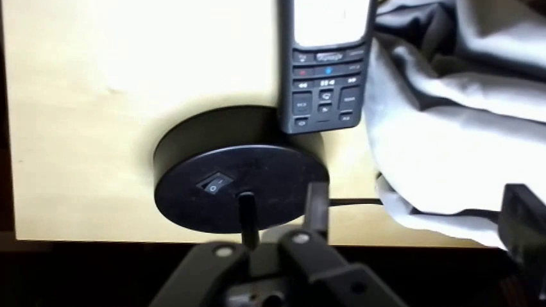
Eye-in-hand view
the surface at [250, 167]/the surface at [59, 195] farther from lens: the surface at [59, 195]
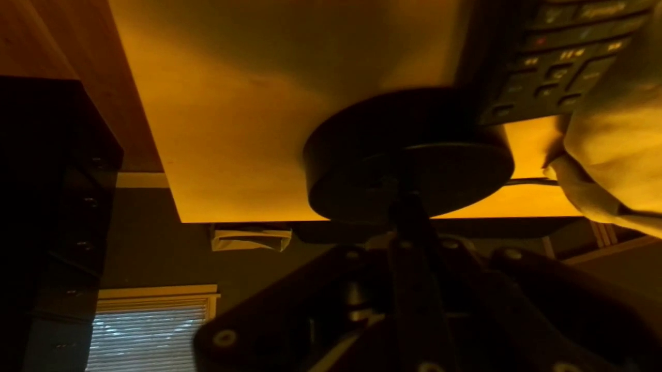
the surface at [131, 182]/the surface at [369, 83] farther from lens: the surface at [131, 182]
